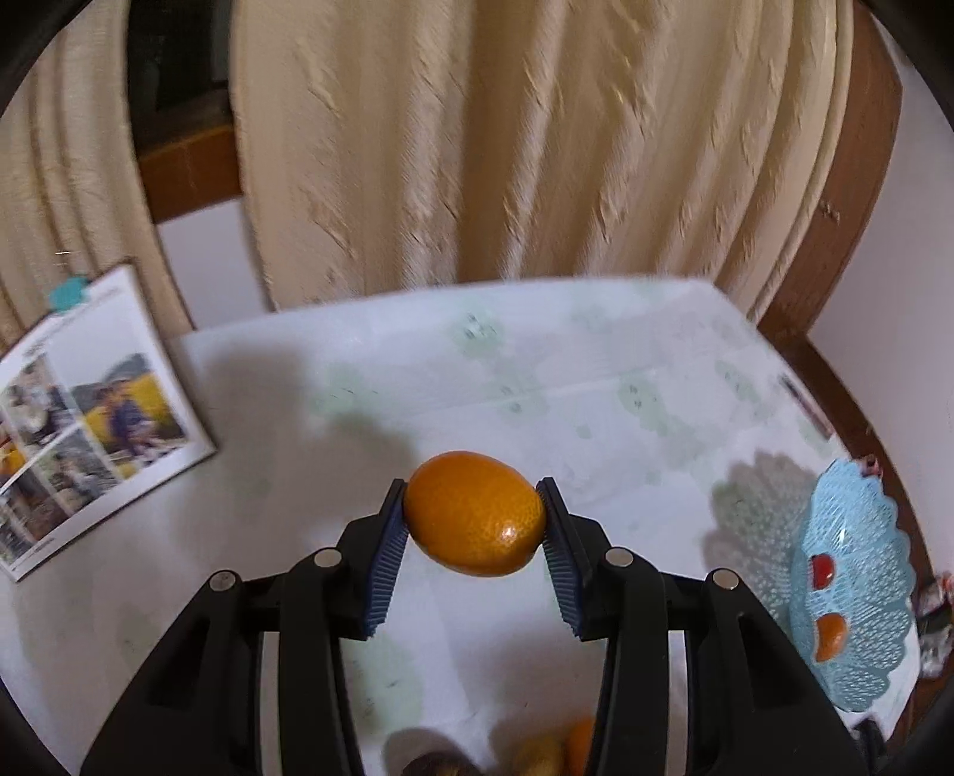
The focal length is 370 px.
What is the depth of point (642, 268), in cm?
68.5
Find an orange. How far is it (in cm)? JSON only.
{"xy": [471, 513], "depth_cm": 9.4}
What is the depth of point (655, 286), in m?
0.389
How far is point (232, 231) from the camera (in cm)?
43.5
